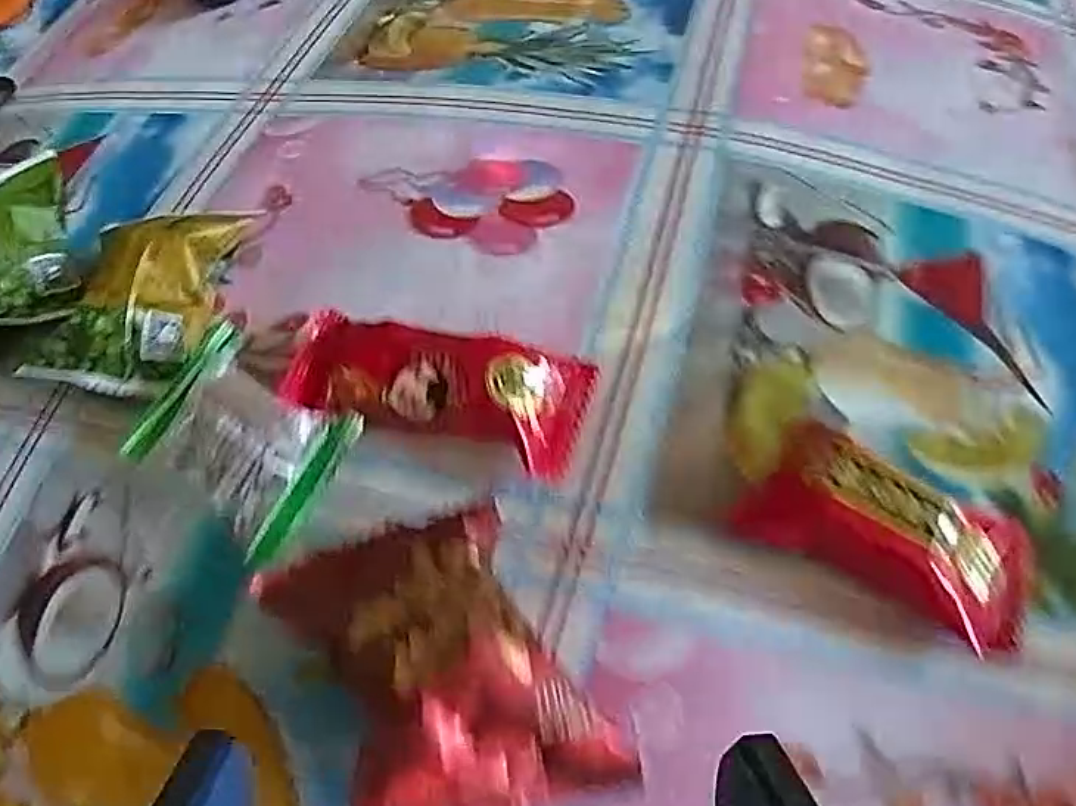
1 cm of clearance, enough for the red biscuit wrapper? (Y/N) N.
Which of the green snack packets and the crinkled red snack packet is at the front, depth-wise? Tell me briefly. The crinkled red snack packet, it seems.
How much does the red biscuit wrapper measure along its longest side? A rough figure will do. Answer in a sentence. I'd guess 7 cm.
